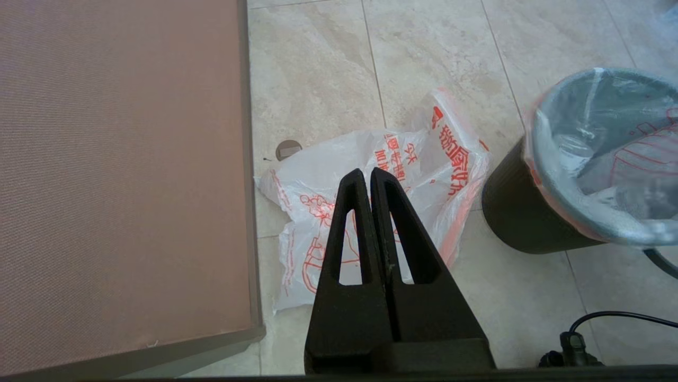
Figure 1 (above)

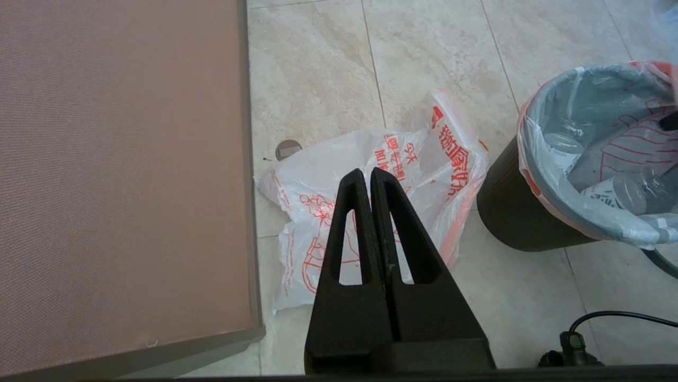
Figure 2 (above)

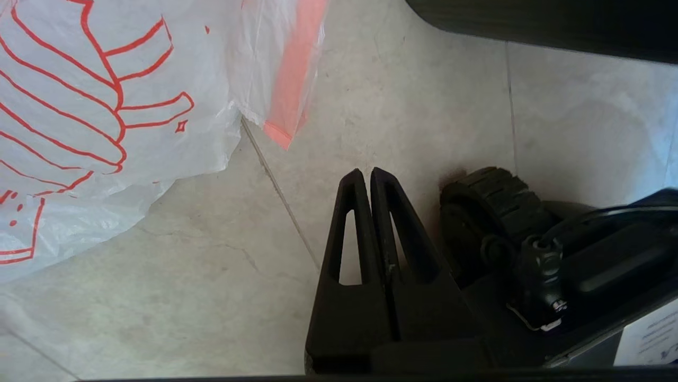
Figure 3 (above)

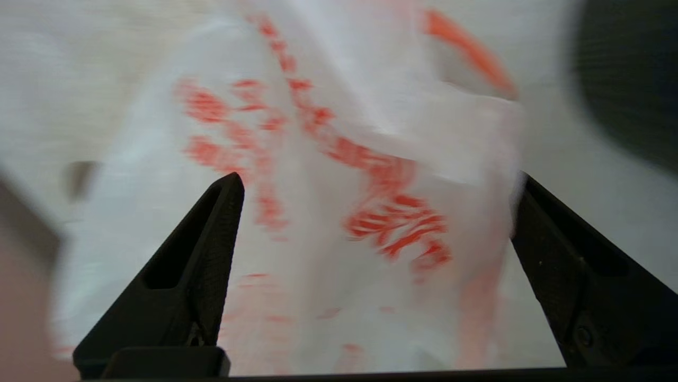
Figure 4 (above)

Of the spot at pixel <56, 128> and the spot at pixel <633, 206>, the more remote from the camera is the spot at pixel <56, 128>.
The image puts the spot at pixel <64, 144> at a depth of 14.6 inches.
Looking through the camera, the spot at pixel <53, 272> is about 15.0 inches away.
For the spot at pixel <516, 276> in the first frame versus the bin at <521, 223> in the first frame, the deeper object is the spot at pixel <516, 276> in the first frame.
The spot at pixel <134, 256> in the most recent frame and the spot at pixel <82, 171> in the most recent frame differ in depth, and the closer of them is the spot at pixel <134, 256> in the most recent frame.
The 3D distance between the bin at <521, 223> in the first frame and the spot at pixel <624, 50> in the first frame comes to 23.8 inches.
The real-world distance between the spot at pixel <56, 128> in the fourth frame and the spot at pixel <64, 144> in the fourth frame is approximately 0.7 inches.
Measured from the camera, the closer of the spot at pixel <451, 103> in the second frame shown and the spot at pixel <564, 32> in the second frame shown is the spot at pixel <451, 103> in the second frame shown.
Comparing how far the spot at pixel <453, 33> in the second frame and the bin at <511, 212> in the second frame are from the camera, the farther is the spot at pixel <453, 33> in the second frame.
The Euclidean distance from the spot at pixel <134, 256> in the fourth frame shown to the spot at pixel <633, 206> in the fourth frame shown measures 16.3 inches.
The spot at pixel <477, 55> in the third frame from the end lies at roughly 33.4 inches from the camera.
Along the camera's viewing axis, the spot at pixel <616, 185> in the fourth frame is 10.6 inches out.
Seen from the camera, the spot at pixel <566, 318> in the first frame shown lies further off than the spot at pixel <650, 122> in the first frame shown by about 5.5 inches.
